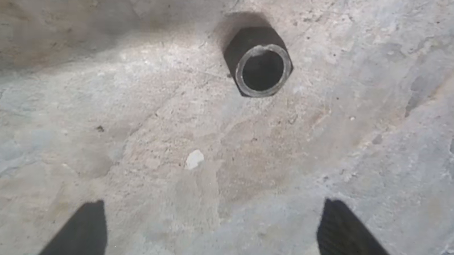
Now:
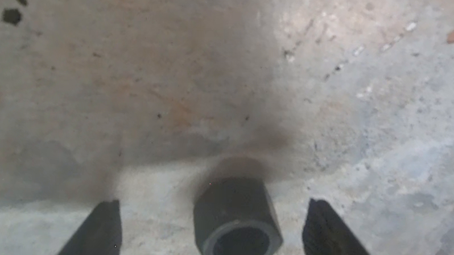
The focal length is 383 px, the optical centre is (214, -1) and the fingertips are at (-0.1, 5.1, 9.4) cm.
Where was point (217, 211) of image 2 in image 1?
[245, 41]
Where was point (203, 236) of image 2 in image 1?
[235, 62]
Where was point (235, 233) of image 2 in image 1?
[258, 57]
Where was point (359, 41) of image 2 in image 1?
out of view
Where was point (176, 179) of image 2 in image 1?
[210, 30]
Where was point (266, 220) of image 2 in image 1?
[281, 45]
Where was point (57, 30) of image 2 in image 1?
out of view
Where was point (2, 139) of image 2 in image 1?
out of view
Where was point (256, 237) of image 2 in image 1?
[274, 62]
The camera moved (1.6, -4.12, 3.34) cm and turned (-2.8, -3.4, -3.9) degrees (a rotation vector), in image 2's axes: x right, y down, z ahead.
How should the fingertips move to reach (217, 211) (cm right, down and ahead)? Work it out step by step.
In image 1: (245, 41)
Lens distortion: small
With the camera's turn undone = (245, 41) rotated by (2.8, 3.4, 3.9) degrees = (266, 25)
Shift in y = 25 - 211 = -186 px
Pixels from centre = 25 - (-1) = 26 px
Depth = (focal length · move down - pixels from centre · move ahead) / shift = (383 · (-4.12) - 26 · 3.34) / (-186) = (-1577.96 - 86.84) / (-186) = -1664.8 / (-186) = 9.0 cm
Right of the camera ≈ 0.1 cm
Down from the camera ≈ 4.6 cm
Offset = (right, down, depth) - fingertips = (0.1, 4.6, 9.0) - (-0.1, 5.1, 9.4) = (0.2, -0.5, -0.4) cm
Between the fingers? yes
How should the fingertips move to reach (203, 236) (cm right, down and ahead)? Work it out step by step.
In image 1: (235, 62)
Lens distortion: small
With the camera's turn undone = (235, 62) rotated by (2.8, 3.4, 3.9) degrees = (254, 45)
Shift in y = 45 - 236 = -191 px
Pixels from centre = 45 - (-1) = 46 px
Depth = (focal length · move down - pixels from centre · move ahead) / shift = (383 · (-4.12) - 46 · 3.34) / (-191) = (-1577.96 - 153.64) / (-191) = -1731.6 / (-191) = 9.1 cm
Right of the camera ≈ -0.3 cm
Down from the camera ≈ 5.2 cm
Offset = (right, down, depth) - fingertips = (-0.3, 5.2, 9.1) - (-0.1, 5.1, 9.4) = (-0.2, 0.1, -0.3) cm
Between the fingers? yes
